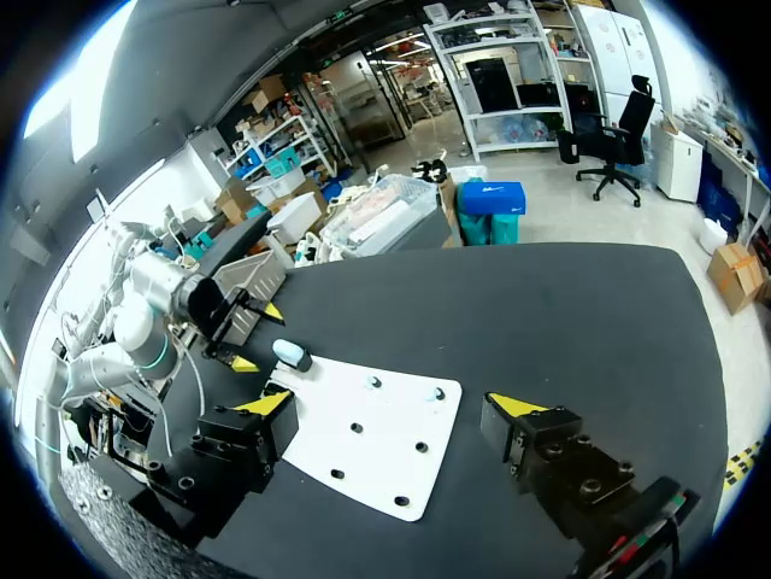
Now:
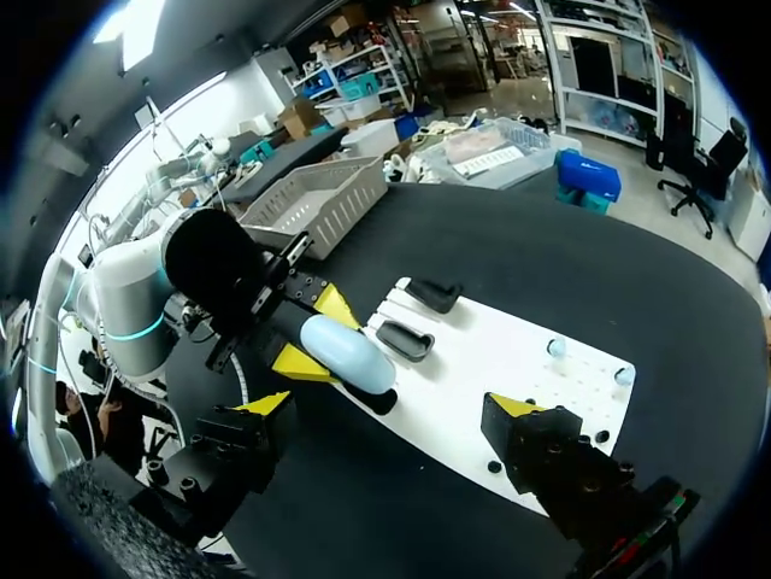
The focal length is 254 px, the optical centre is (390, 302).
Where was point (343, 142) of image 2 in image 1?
[270, 225]
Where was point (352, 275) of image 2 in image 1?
[258, 354]
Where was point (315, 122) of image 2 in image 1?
[248, 204]
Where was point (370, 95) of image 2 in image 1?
[293, 170]
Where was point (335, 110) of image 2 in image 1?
[264, 190]
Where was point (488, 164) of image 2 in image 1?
[378, 225]
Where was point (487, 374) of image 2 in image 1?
[332, 410]
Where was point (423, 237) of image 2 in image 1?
[303, 315]
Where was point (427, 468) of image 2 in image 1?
[304, 481]
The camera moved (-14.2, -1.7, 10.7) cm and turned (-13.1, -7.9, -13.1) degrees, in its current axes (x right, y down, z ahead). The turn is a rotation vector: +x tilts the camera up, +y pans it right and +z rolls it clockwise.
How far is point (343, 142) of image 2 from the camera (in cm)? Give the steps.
In image 1: (270, 225)
Lens distortion: too large to triangulate
Depth by eye ≈ 147.8 cm
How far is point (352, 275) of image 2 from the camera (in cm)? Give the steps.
In image 1: (258, 354)
Lens distortion: too large to triangulate
Depth by eye ≈ 37.7 cm
